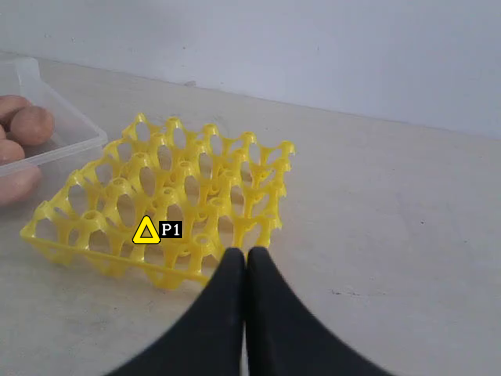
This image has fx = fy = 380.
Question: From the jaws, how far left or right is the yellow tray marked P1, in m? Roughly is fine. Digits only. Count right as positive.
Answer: -0.08

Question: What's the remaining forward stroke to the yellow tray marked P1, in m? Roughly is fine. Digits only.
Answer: 0.19

